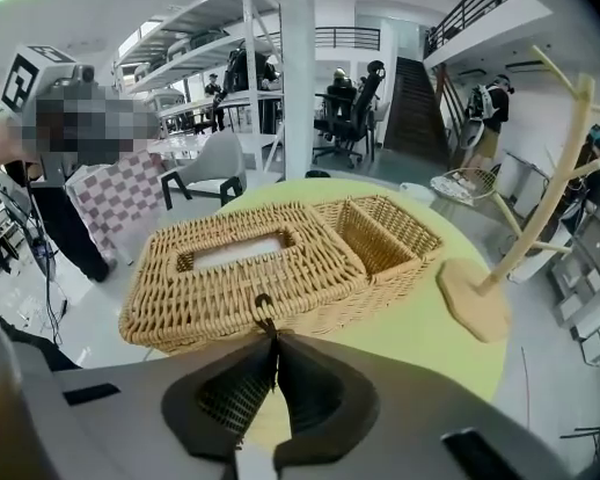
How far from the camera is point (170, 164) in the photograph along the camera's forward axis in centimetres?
237.2

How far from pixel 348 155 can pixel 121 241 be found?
7.942 ft

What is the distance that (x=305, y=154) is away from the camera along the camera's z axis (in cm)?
167.6

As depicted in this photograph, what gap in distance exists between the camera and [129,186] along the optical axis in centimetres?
90.9

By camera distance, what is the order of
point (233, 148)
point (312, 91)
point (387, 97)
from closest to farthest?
1. point (233, 148)
2. point (312, 91)
3. point (387, 97)

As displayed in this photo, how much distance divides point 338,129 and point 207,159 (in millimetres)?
1371

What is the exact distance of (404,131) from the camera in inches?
114.76

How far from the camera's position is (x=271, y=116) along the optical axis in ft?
8.595

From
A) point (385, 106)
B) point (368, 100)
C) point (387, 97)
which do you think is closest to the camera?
point (368, 100)

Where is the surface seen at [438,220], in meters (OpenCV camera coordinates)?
(0.357, -0.051, 0.397)

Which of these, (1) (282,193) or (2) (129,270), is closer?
(1) (282,193)

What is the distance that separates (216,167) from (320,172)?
3.816 ft

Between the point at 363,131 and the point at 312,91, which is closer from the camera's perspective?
the point at 312,91

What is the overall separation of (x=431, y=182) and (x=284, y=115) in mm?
1439

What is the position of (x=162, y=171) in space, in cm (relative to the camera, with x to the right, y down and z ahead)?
(-230.3, -121.8, 235.7)

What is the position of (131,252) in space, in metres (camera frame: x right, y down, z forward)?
(-1.497, 0.095, 1.149)

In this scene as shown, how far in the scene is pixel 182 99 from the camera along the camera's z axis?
137.3 centimetres

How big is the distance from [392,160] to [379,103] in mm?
784

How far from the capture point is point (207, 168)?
94.1 centimetres

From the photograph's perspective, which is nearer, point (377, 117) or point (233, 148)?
point (233, 148)

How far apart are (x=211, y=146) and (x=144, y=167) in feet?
2.197

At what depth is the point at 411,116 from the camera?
2.974 meters

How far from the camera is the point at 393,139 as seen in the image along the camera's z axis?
284.0cm
